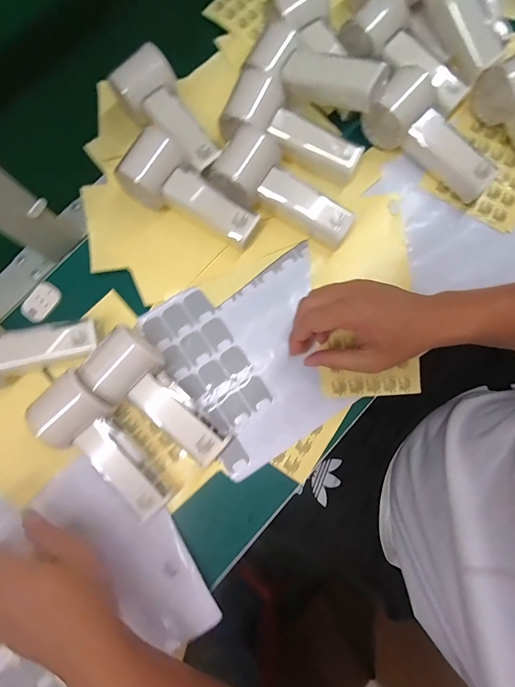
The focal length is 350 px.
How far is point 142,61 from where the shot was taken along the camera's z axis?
366mm

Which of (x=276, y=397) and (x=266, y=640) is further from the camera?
(x=266, y=640)

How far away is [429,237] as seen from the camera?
0.38 m

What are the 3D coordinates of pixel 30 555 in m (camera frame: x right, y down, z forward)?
(-0.184, 0.172, 0.281)

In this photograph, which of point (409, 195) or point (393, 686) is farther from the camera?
point (393, 686)

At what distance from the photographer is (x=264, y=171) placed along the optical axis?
34.6 centimetres

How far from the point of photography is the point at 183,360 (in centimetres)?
36.2

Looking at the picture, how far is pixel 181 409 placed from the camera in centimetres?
32.7

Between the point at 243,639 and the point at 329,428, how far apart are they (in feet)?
1.62

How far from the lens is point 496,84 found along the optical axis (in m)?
0.36

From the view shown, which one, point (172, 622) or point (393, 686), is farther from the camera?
point (393, 686)

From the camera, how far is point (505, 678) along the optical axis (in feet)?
0.67

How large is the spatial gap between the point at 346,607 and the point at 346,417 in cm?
58.0

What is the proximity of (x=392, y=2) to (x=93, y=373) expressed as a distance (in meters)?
0.51

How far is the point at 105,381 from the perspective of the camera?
12.33 inches

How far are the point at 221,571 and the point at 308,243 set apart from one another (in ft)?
1.14

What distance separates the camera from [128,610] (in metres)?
0.32

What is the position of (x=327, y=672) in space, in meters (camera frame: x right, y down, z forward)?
(0.121, 0.570, 0.602)

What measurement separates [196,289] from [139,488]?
0.20m

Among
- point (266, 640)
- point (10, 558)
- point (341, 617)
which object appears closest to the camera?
point (10, 558)

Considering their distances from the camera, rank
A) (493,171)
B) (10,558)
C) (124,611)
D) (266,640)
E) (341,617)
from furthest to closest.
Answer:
(341,617)
(266,640)
(493,171)
(124,611)
(10,558)

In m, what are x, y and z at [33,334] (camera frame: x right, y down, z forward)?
(-0.221, -0.008, 0.342)

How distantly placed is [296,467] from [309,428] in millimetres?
40
